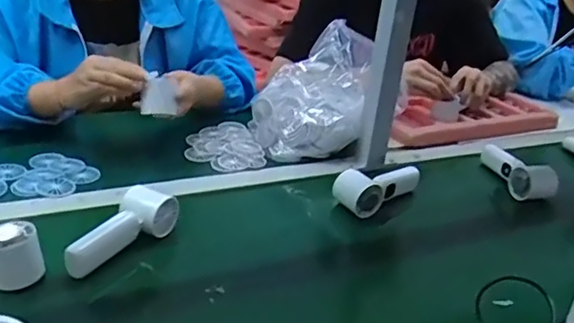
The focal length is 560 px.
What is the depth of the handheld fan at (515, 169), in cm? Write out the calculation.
Edge pixels: (480, 159), (558, 188)
Real size ≈ 13.8 cm
Size in the image = √((558 - 480)² + (188 - 159)²) = 83 px
Distance = focal length × real size / size in the image = 560 × 13.8 / 83 = 93.1 cm
